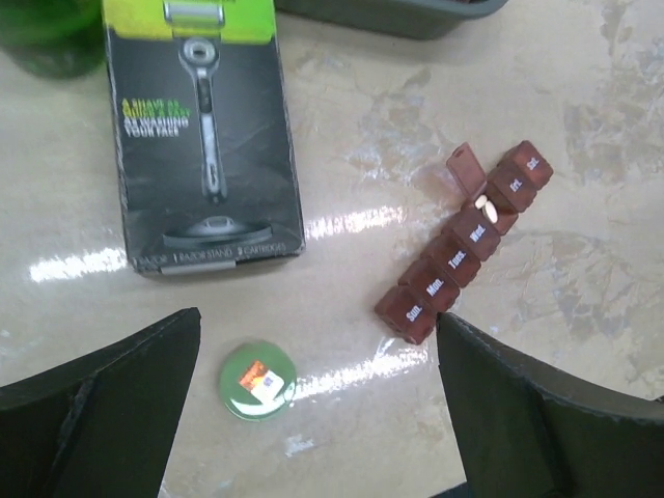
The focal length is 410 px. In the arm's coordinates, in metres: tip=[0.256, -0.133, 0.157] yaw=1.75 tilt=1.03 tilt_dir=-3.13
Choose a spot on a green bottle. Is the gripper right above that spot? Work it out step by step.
Green bottle: at (52, 36)
Spot straight below the gripper: (267, 319)
Error right in the picture ≈ -0.127 m
Error up in the picture ≈ 0.149 m
Picture right, in the arm's axes = (cos(yaw), sin(yaw)) = (cos(1.75), sin(1.75)) = (-0.178, 0.984)
Picture up, in the arm's axes = (-sin(yaw), cos(yaw)) = (-0.984, -0.178)
Move = error right * picture right + error up * picture up = -0.127 * (-0.178, 0.984) + 0.149 * (-0.984, -0.178) = (-0.124, -0.151) m
Target = tip + move = (0.256, -0.133) + (-0.124, -0.151) = (0.132, -0.284) m
Distance to move = sqrt((-0.124)^2 + (-0.151)^2) = 0.195 m
Lined up (within 0.02 m)? 0.195 >= 0.02, so no
